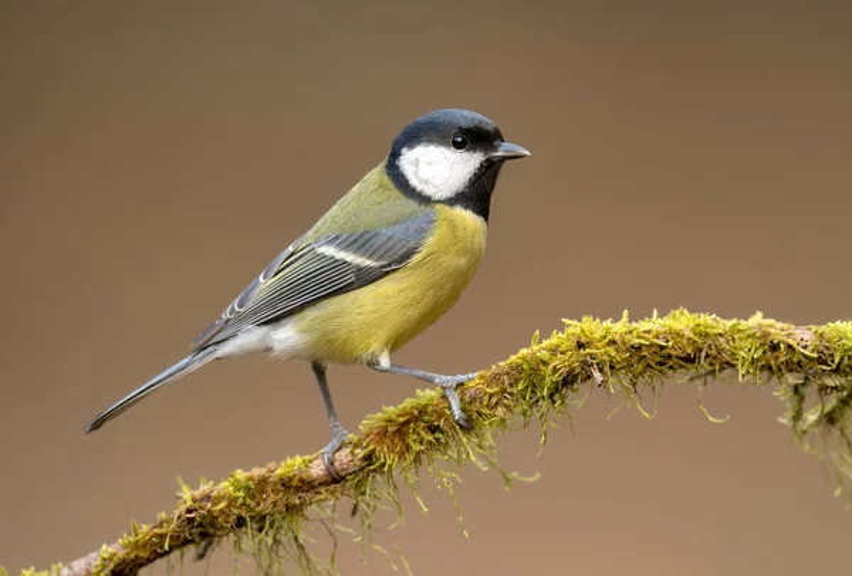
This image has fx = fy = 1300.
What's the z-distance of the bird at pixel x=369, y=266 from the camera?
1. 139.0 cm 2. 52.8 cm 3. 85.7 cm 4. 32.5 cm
4. 32.5 cm
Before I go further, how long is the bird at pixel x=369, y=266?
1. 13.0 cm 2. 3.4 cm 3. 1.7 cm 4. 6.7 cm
1. 13.0 cm
